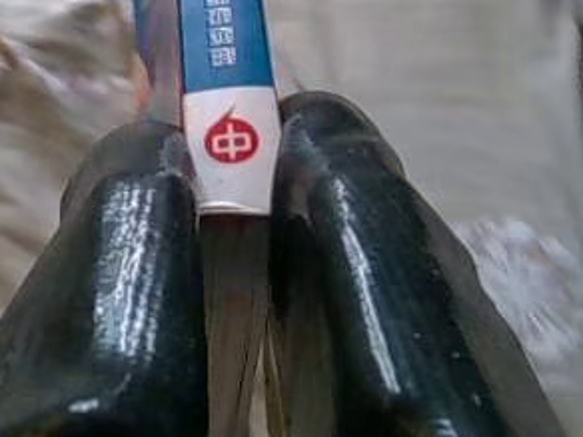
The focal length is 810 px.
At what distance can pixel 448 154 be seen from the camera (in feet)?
1.125

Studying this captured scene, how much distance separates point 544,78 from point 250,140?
1.007ft

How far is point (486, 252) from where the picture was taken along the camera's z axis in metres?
0.321

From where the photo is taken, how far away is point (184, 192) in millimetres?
72

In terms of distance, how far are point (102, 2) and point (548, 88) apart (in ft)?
0.696

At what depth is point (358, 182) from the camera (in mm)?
73

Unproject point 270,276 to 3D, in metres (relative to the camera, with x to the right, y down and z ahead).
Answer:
(-0.003, 0.006, 0.086)

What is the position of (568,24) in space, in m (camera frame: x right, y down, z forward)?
(0.127, -0.090, 0.383)

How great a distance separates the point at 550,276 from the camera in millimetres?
317

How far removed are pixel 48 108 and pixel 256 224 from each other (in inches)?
11.61

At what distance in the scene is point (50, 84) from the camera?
1.184ft

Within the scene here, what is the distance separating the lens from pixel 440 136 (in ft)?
1.142

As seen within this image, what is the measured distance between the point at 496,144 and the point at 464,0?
0.096 m

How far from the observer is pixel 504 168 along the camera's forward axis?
1.118ft

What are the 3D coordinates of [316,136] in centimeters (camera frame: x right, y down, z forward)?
(0.2, -0.8, 8.1)

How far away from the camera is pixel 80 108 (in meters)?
0.357

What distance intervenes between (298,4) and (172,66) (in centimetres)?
31.2
